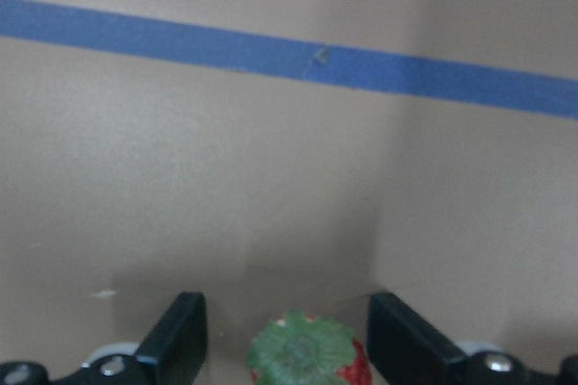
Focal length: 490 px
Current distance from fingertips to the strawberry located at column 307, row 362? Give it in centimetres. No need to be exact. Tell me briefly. Roughly 4 centimeters.
